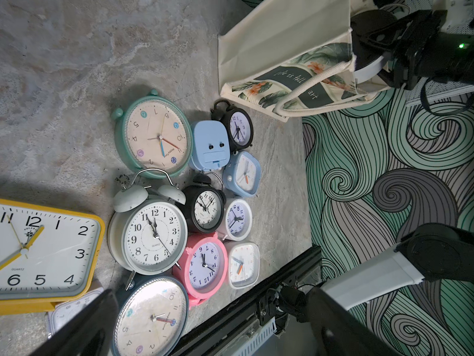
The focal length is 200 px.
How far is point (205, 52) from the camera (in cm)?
44.1
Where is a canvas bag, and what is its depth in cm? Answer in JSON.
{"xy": [286, 57], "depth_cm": 34.2}
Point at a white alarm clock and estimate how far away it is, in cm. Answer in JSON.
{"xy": [148, 225], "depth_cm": 29.8}
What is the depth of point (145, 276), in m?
0.306
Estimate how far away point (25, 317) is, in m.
0.239
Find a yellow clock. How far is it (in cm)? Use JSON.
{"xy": [16, 254], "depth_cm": 21.6}
